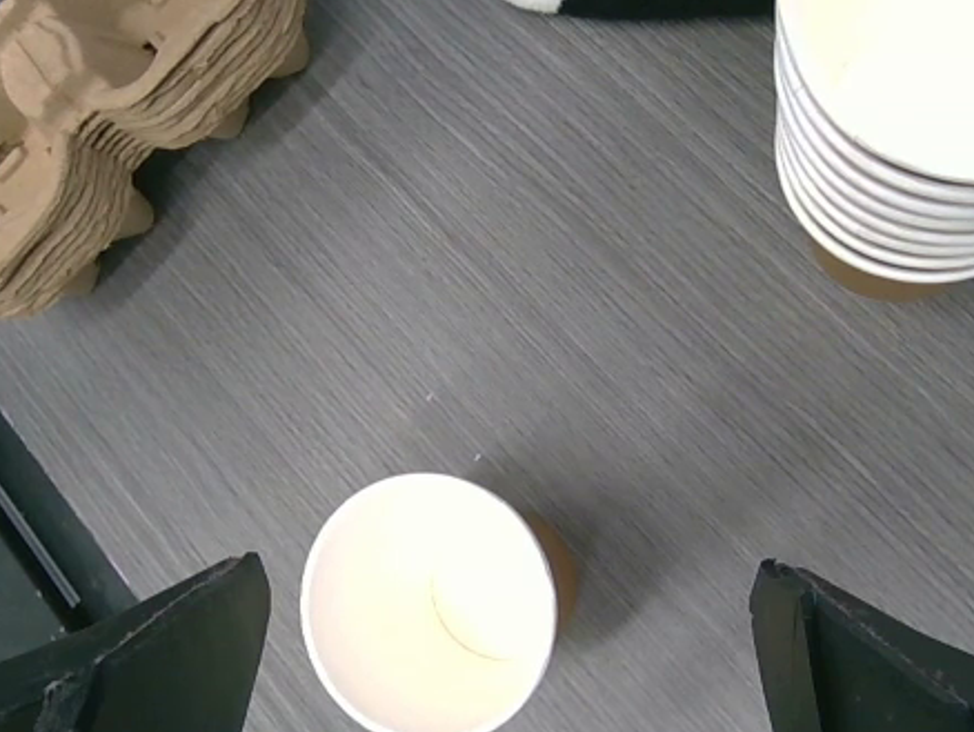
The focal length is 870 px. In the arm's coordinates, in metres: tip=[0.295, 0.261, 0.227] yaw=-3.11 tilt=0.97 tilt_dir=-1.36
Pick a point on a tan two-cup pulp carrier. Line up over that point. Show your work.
Tan two-cup pulp carrier: at (1, 145)
Spot straight below the gripper: (654, 563)
Offset right in the picture ≈ -0.291 m
Offset up in the picture ≈ 0.188 m
Picture right, in the arm's axes = (cos(yaw), sin(yaw)) = (cos(-3.11), sin(-3.11)) = (-1.000, -0.032)
Picture up, in the arm's axes = (-sin(yaw), cos(yaw)) = (0.032, -1.000)
Move = offset right * picture right + offset up * picture up = -0.291 * (-1.000, -0.032) + 0.188 * (0.032, -1.000) = (0.297, -0.179) m
New position = tip + move = (0.295, 0.261) + (0.297, -0.179) = (0.592, 0.082) m
Distance to move = sqrt(0.297^2 + (-0.179)^2) = 0.347 m
Lined up before moving (within 0.02 m)? 0.347 >= 0.02, so no
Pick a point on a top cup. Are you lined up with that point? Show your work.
Top cup: at (970, 63)
Spot straight below the gripper: (654, 563)
Offset right in the picture ≈ 0.081 m
Offset up in the picture ≈ 0.096 m
Picture right, in the arm's axes = (cos(yaw), sin(yaw)) = (cos(-3.11), sin(-3.11)) = (-1.000, -0.032)
Picture up, in the arm's axes = (-sin(yaw), cos(yaw)) = (0.032, -1.000)
Move = offset right * picture right + offset up * picture up = 0.081 * (-1.000, -0.032) + 0.096 * (0.032, -1.000) = (-0.078, -0.099) m
New position = tip + move = (0.295, 0.261) + (-0.078, -0.099) = (0.217, 0.162) m
Distance to move = sqrt((-0.078)^2 + (-0.099)^2) = 0.126 m
Lined up (within 0.02 m)? 0.126 >= 0.02, so no
